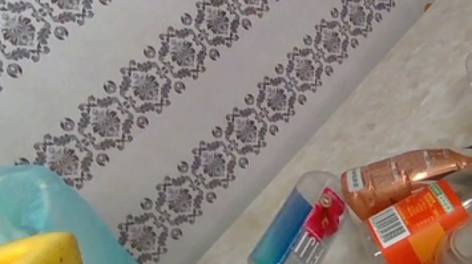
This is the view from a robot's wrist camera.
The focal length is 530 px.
With sorted(objs, key=lambda o: o.x), would the copper bottle at [372, 187] appear before or after a detection at the image's centre column?
A: after
B: before
Answer: A
Cutting the print down the middle and keeping only the left piece, would you still have most of the copper bottle at [372, 187]?
A: yes
B: no
Answer: B
Select false or true: in the wrist camera view, the gripper is to the left of the orange-label bottle at [408, 232].
A: true
B: false
Answer: A
